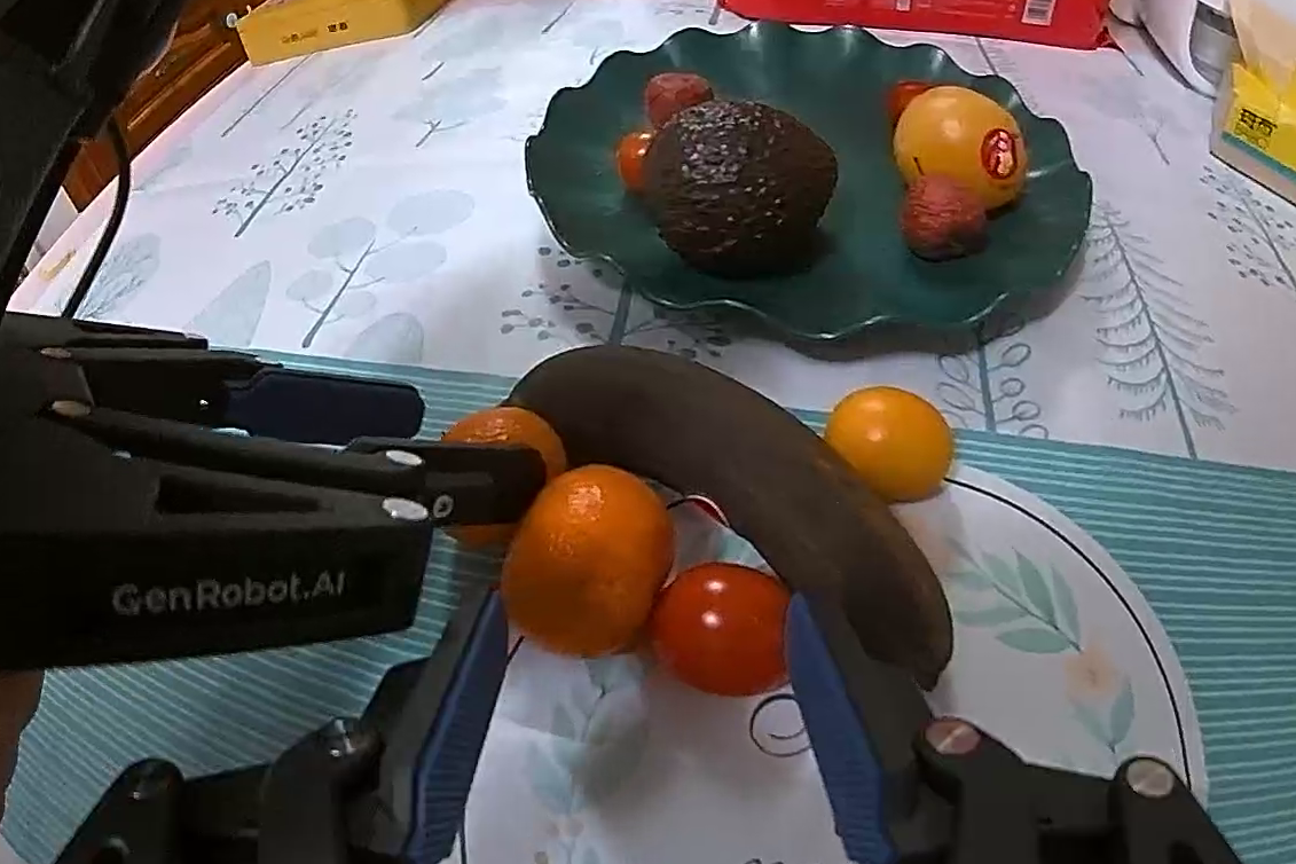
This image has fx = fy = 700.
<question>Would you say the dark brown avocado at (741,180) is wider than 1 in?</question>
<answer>Yes.</answer>
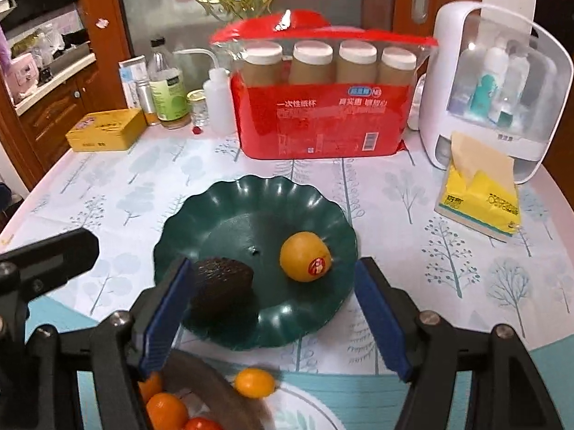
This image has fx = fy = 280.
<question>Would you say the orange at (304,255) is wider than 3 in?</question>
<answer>No.</answer>
